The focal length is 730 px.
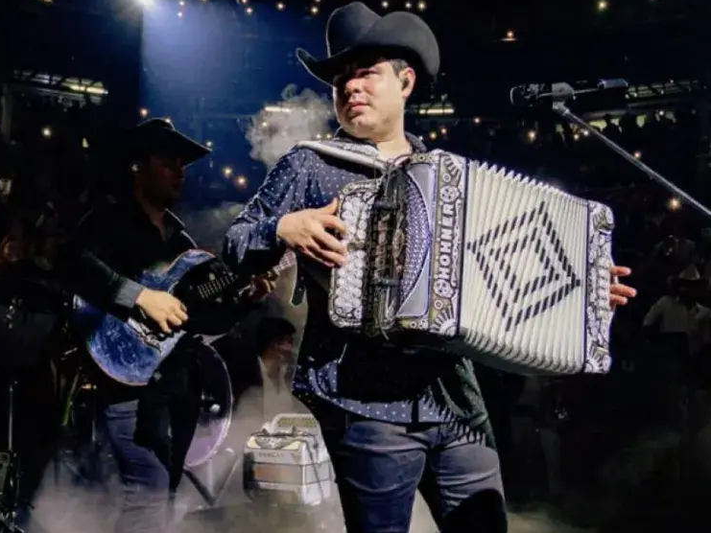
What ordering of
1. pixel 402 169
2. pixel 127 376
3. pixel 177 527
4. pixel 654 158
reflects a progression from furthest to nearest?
pixel 654 158 → pixel 177 527 → pixel 127 376 → pixel 402 169

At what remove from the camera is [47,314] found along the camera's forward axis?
5738mm

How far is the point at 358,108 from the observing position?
6.77 ft

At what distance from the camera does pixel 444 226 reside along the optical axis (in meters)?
1.72

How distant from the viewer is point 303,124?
13.6m

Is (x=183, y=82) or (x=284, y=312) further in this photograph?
(x=183, y=82)

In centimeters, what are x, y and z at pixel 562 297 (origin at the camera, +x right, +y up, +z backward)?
(58, -9, -202)

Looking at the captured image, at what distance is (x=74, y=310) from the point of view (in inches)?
148

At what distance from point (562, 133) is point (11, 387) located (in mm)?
9628

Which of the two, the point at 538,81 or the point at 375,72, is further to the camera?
the point at 538,81

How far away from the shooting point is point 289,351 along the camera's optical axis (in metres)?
6.70

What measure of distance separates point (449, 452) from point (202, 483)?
422 centimetres

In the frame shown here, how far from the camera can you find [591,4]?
1550 cm

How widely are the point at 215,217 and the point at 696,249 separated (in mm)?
6958

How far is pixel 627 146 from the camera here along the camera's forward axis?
423 inches

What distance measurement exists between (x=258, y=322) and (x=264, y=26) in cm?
1012

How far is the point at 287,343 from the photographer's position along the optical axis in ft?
22.1

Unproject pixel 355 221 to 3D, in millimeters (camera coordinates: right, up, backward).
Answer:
(1, 108, -1754)

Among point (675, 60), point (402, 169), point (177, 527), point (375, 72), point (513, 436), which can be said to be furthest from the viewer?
point (675, 60)

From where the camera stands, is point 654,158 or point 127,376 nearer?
point 127,376

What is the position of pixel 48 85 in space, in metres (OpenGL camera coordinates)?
(-6.45, 3.81, -15.54)

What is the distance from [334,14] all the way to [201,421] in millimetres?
3601

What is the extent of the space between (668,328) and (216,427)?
4.15 m
